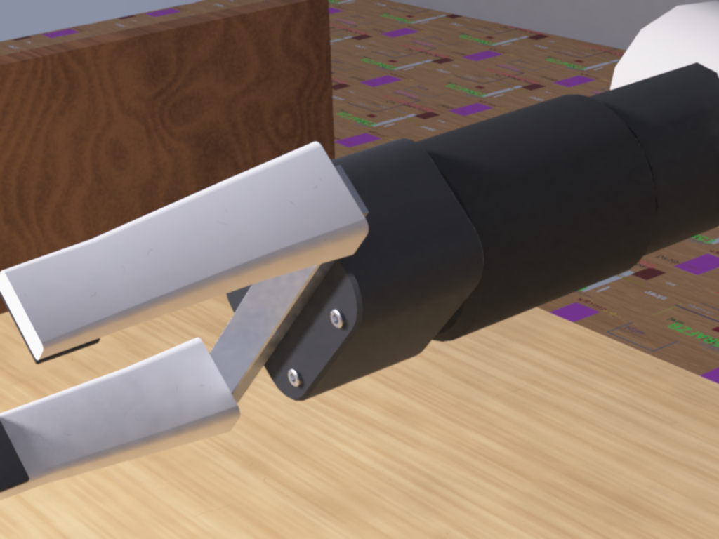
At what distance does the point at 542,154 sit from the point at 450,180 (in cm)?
3.2

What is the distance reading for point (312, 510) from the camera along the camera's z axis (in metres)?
0.856

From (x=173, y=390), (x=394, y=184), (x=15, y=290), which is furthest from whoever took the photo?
(x=173, y=390)

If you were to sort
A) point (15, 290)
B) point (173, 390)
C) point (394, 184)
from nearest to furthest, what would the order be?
point (15, 290) → point (394, 184) → point (173, 390)

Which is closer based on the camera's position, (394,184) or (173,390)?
(394,184)

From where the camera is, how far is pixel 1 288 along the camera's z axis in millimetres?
391

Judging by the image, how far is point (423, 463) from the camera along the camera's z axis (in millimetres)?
897

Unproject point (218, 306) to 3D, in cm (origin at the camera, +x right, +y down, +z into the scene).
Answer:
(-8.8, 2.3, 109.6)

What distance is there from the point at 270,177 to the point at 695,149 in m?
0.158

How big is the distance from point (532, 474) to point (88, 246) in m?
0.520

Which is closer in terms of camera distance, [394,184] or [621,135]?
[394,184]

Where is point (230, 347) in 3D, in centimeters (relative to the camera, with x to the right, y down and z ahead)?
(-3.6, 2.2, 49.0)

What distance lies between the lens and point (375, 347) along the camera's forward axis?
46.9 cm

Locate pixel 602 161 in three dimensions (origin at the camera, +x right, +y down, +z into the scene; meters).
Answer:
(0.069, -0.031, 0.495)

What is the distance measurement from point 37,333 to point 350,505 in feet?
1.614

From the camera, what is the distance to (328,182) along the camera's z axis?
1.370 ft

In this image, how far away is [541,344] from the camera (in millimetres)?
1027

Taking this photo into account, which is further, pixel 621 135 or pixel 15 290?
pixel 621 135

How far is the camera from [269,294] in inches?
18.26

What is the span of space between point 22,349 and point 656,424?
37.8 cm

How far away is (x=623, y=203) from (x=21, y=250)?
2.164 ft

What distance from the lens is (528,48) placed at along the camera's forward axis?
4425 mm

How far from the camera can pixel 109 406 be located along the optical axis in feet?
1.578
